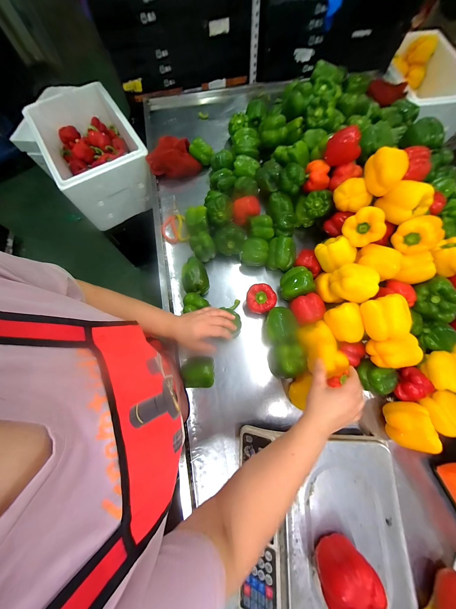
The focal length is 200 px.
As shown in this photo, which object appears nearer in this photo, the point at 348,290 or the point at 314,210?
the point at 348,290

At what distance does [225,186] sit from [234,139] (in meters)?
0.17

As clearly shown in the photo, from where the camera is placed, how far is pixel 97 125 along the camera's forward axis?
89.0 centimetres

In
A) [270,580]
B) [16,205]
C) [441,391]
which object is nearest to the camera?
[270,580]

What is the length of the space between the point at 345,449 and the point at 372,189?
0.59 metres

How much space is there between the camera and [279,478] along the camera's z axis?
0.30m

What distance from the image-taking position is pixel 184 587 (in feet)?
0.69

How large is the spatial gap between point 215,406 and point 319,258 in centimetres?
48.8

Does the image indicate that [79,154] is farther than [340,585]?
Yes

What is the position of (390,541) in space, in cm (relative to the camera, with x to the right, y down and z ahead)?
(30.4, 44.3, 36.9)

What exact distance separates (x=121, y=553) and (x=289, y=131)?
1006 mm

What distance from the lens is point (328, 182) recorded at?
0.57 meters

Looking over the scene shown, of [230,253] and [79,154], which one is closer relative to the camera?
[230,253]

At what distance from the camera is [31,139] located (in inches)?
38.56

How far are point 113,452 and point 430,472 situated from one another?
0.71m

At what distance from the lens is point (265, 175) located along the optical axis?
63.3cm

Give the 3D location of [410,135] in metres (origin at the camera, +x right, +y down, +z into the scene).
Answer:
(0.481, -0.446, 0.521)

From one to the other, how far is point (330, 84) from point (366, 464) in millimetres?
1107

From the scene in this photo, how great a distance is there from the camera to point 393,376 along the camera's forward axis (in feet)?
1.57

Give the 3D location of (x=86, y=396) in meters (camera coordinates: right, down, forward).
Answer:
(-0.144, 0.093, 0.200)

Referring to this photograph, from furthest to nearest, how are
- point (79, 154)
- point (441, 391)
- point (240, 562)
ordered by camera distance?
1. point (79, 154)
2. point (441, 391)
3. point (240, 562)

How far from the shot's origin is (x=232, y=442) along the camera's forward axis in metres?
0.51

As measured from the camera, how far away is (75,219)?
4.910ft
